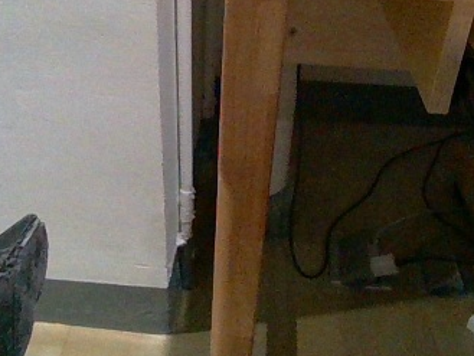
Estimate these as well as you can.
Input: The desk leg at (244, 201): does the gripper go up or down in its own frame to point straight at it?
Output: down
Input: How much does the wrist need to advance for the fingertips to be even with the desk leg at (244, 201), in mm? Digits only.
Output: 267
